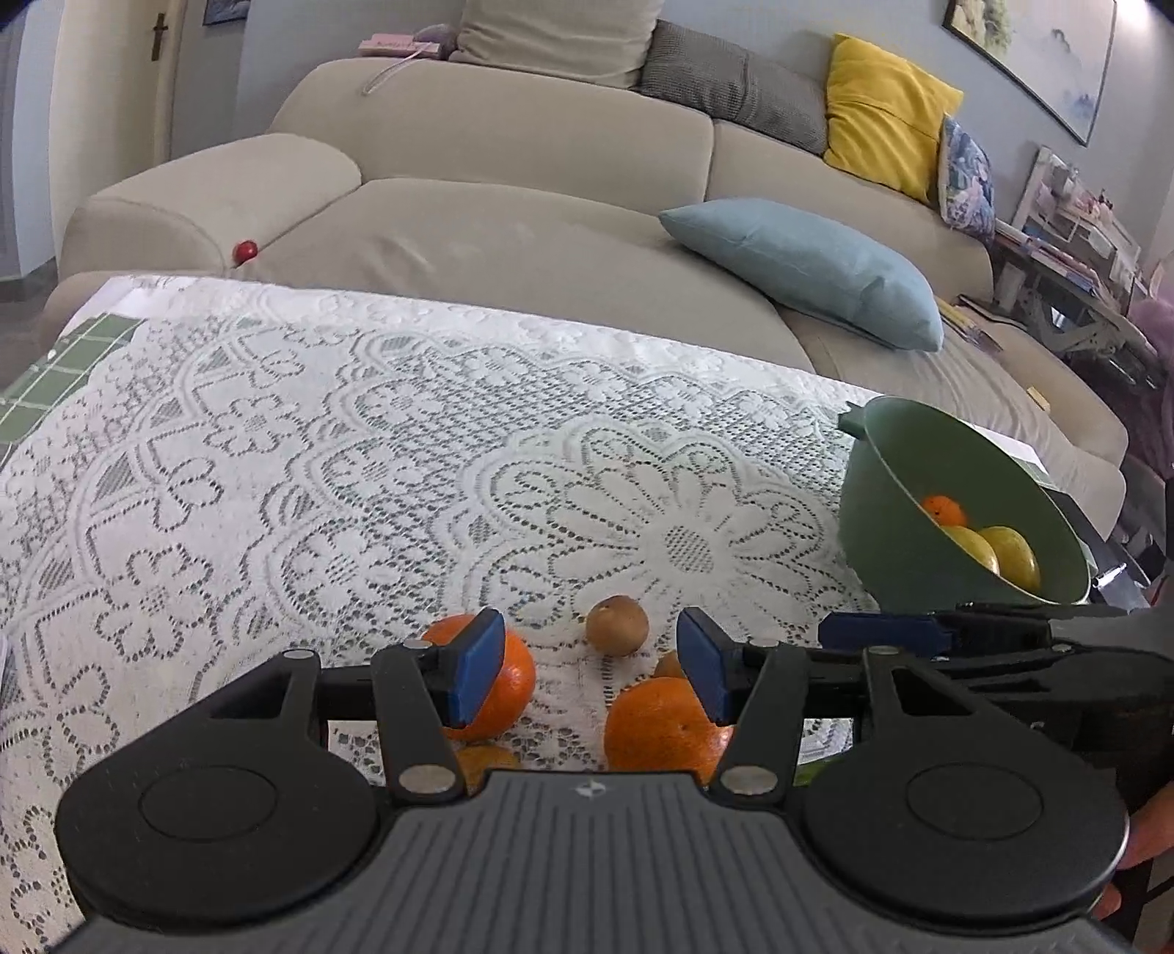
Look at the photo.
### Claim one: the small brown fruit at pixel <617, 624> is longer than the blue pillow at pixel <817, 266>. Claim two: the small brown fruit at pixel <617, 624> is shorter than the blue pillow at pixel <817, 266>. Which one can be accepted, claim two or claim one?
claim two

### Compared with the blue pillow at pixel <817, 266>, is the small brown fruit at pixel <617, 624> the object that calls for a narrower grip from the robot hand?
yes

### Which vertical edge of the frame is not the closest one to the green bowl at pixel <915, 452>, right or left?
left

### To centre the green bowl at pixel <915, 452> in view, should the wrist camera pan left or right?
right

